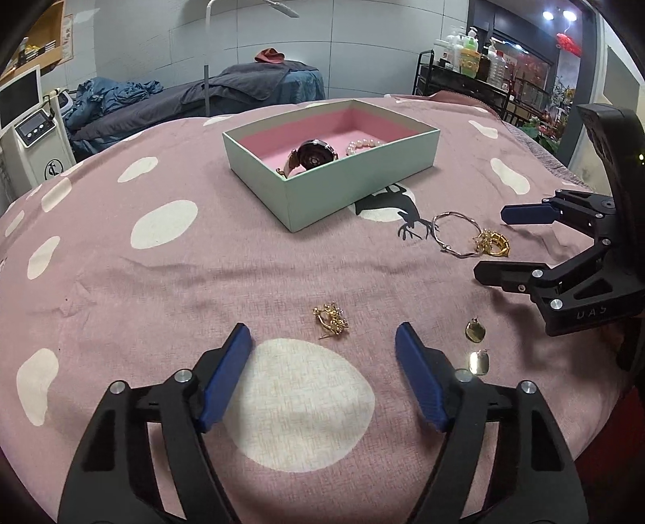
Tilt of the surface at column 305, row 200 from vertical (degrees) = 1
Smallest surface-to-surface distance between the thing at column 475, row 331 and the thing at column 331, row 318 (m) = 0.072
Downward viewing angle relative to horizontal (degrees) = 47
